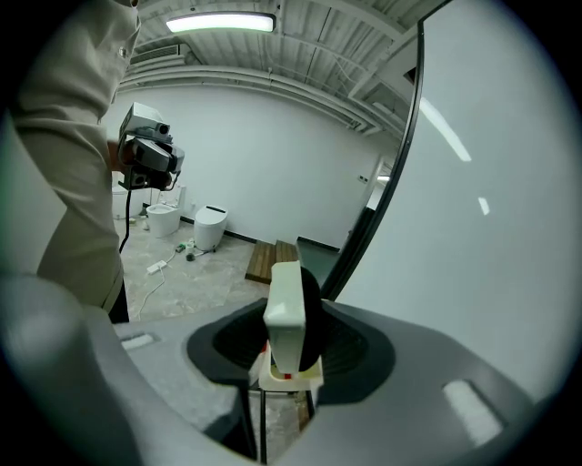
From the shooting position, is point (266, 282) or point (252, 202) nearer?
point (266, 282)

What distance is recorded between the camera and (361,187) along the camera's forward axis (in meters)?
2.270

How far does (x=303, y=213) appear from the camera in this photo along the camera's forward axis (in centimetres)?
233.0

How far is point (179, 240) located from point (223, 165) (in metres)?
1.344

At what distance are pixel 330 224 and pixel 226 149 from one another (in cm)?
217.2

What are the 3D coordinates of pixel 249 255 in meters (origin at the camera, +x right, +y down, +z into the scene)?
(-0.672, 0.366, 2.052)

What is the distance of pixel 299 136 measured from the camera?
1929 millimetres

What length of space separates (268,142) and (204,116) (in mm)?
1230

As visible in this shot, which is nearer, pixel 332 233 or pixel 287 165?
pixel 287 165

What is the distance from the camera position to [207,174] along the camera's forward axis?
6.466ft

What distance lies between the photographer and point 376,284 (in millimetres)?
143

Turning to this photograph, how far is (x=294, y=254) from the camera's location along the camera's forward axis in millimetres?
2136

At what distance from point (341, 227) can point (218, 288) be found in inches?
85.68

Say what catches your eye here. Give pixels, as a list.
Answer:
- eraser (284, 309)

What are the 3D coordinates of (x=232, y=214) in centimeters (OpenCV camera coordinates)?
(-104.3, -29.6, 223.6)

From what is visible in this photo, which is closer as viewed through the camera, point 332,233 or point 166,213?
point 166,213

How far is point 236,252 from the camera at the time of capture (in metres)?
1.984

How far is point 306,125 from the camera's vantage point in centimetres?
187.4
